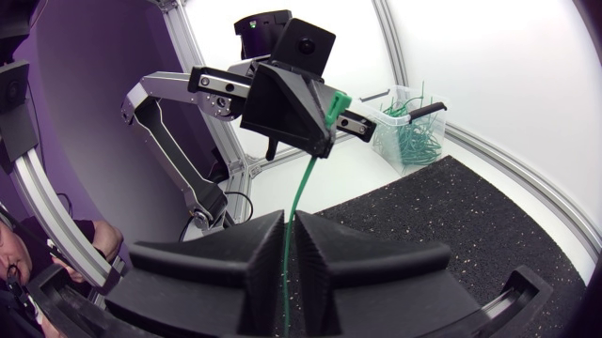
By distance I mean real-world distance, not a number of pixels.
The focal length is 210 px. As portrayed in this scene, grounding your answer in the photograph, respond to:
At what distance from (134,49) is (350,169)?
6.590 feet

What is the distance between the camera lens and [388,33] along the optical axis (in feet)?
2.143

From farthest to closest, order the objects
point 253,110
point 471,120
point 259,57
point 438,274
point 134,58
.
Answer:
point 134,58
point 471,120
point 259,57
point 253,110
point 438,274

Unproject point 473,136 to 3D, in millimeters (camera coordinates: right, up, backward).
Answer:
(533, 64, -458)

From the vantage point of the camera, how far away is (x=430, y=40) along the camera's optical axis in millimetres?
504

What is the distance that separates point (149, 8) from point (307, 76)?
2.550 metres

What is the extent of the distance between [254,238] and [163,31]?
257.9 cm

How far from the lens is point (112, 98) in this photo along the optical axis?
3.603 ft

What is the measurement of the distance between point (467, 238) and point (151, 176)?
1.803m

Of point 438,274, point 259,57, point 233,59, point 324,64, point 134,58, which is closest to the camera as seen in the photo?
point 438,274

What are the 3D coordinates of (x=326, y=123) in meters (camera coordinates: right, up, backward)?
(0.016, 0.016, -0.096)

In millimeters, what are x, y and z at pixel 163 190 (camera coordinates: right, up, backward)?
(-1038, -256, -1486)

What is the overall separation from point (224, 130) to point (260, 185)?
0.783 feet

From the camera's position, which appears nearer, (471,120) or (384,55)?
(471,120)

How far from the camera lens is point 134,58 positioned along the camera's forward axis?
4.357 feet

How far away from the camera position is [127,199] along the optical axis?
1114mm

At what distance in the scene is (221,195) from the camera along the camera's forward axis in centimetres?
43.1

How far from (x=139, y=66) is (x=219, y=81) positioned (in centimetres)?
196.0

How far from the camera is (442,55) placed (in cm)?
48.6

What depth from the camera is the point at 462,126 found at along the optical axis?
518 mm

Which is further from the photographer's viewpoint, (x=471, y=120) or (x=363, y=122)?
(x=471, y=120)

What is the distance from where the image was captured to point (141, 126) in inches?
13.45

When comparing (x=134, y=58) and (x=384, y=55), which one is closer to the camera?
(x=384, y=55)
